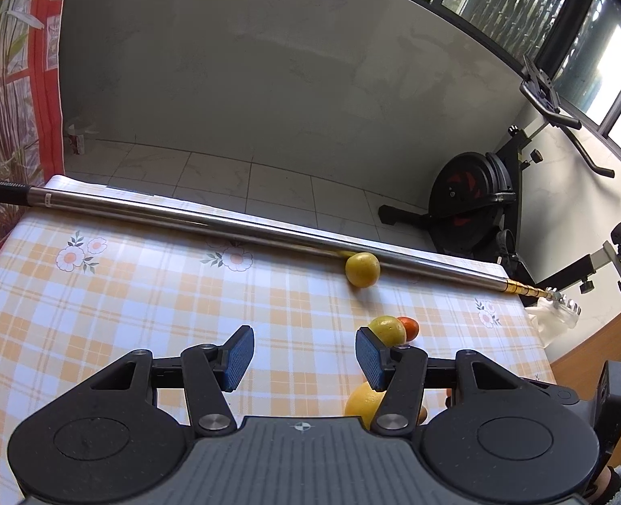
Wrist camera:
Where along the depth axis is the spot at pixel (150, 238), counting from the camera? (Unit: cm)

34.0 cm

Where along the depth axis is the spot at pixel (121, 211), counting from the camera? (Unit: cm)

32.8 cm

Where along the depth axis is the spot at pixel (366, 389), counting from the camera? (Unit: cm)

26.3 cm

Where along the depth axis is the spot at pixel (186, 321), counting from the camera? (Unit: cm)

28.9 cm

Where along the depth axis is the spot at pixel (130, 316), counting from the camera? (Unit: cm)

26.6 cm

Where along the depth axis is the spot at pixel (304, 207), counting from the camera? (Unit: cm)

130.0 cm

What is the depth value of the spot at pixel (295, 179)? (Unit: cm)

141.5 cm

